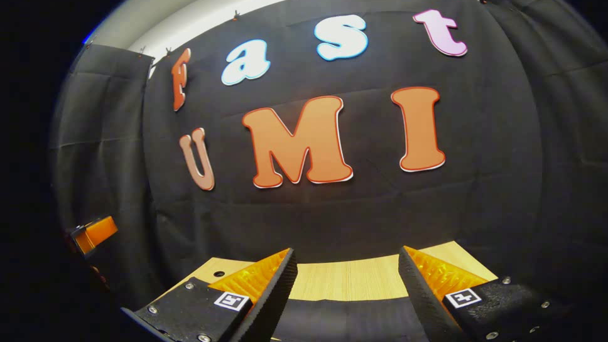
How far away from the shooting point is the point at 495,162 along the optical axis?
464 mm

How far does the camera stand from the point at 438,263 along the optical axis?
0.09 meters

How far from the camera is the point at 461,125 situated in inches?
18.87

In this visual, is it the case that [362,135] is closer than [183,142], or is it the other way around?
[362,135]

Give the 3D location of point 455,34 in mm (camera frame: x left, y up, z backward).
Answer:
(-503, 563, -389)

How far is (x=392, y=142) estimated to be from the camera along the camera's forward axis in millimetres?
548

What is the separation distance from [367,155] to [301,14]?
2.127ft

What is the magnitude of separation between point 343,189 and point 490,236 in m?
0.71

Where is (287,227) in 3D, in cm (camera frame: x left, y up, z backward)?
(6.5, -22.8, -69.1)

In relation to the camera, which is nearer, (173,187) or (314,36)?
(314,36)

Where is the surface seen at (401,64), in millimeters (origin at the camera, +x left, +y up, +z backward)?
(-287, 380, -483)

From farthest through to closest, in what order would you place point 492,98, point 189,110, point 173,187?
point 173,187 > point 189,110 > point 492,98

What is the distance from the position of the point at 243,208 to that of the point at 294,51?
649 mm

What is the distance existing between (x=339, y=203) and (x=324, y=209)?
0.06 meters

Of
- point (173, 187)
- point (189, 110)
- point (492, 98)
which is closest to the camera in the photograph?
point (492, 98)

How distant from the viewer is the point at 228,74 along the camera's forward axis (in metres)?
0.63

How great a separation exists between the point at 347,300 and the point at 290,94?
72.0 centimetres

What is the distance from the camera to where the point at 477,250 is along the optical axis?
56.2 centimetres

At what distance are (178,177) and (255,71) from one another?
62.3 cm

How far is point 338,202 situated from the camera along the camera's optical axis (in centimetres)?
62.5

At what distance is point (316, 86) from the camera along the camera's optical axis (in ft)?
1.85

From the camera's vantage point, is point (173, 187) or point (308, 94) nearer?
point (308, 94)

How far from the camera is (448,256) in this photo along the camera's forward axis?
1.636ft
